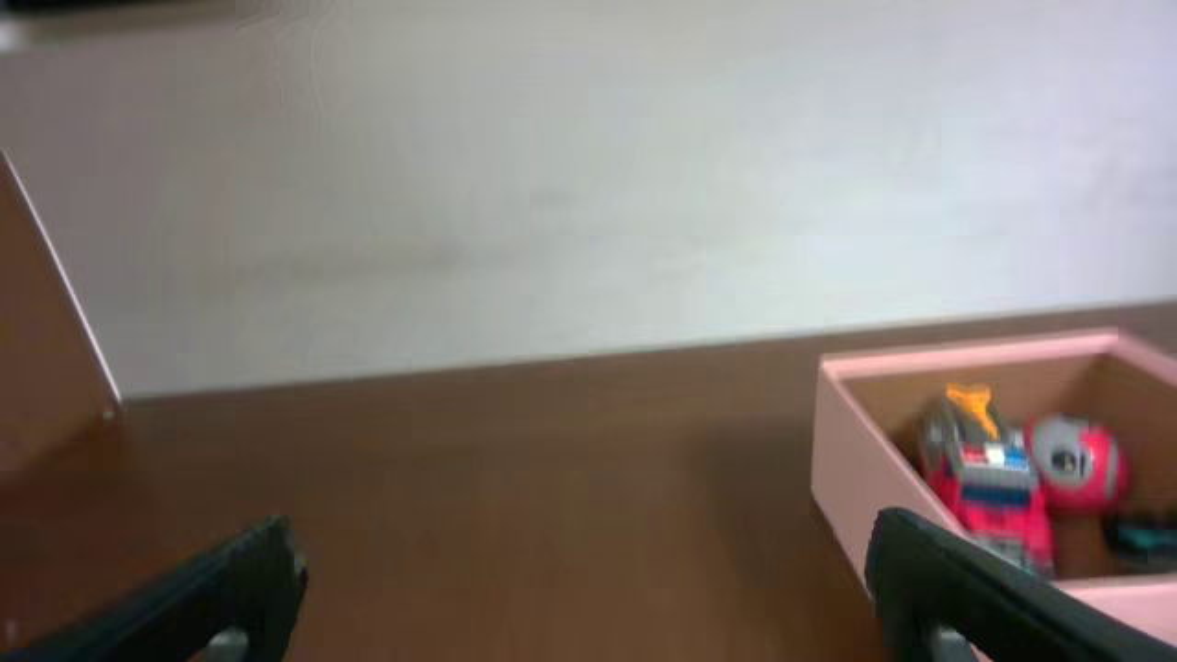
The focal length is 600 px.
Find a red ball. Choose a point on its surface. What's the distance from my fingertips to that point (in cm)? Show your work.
Where the fingertips would meet: pixel (583, 543), depth ≈ 9.5 cm
Red ball: pixel (1080, 466), depth ≈ 34.5 cm
Forward = object depth - fingertip depth = 34.5 - 9.5 = 25.0 cm
Right of the fingertips ≈ 28.8 cm
Down from the fingertips ≈ 4.5 cm
Straight-line distance = √(forward² + right² + down²) = √(25.0² + 28.8² + 4.5²) = 38.4 cm
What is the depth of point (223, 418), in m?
0.611
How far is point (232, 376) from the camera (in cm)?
66.9
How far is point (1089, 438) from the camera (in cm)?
34.9
